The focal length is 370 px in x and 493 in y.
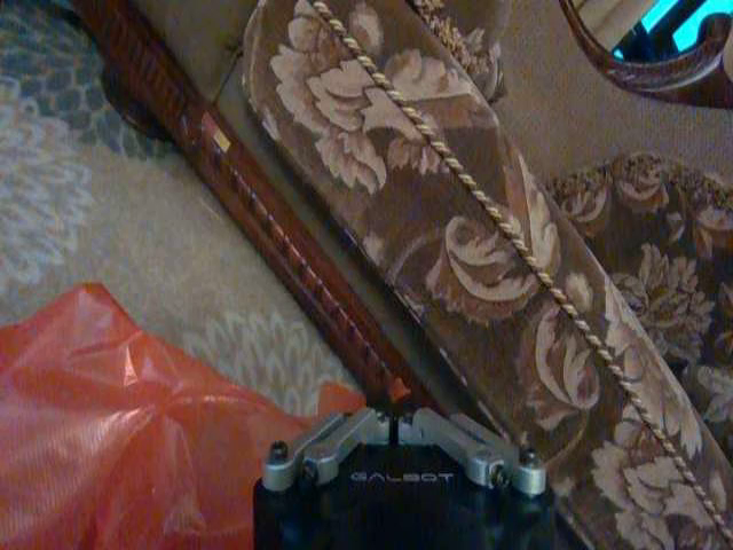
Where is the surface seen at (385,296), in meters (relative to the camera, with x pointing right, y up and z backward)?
(0.025, -0.022, -0.648)

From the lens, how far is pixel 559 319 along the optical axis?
19.81 inches

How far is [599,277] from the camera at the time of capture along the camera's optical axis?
1.790 ft

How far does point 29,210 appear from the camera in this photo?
513 millimetres

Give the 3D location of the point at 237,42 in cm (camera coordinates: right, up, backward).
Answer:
(-20.2, 26.9, -56.4)

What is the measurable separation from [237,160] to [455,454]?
1.927ft

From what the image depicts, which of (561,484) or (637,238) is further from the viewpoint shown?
(637,238)

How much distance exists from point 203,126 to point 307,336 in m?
0.35

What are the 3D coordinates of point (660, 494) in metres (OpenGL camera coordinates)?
(0.423, -0.235, -0.541)

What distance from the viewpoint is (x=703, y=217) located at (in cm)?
101.6

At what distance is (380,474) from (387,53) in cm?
42.7

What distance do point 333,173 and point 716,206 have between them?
3.704 feet

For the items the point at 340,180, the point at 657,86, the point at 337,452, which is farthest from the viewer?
the point at 657,86

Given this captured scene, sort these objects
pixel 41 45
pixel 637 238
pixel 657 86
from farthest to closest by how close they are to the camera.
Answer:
1. pixel 657 86
2. pixel 637 238
3. pixel 41 45

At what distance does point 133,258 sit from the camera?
23.11 inches

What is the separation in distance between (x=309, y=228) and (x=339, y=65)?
0.23 meters

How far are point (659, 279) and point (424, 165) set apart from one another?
2.959 ft

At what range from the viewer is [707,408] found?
2.977 ft

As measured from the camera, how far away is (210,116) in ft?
2.03

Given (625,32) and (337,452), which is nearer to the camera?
(337,452)

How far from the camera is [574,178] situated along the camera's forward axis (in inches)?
42.34

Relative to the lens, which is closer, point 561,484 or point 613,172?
point 561,484

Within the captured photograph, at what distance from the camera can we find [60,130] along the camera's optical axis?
1.961 ft
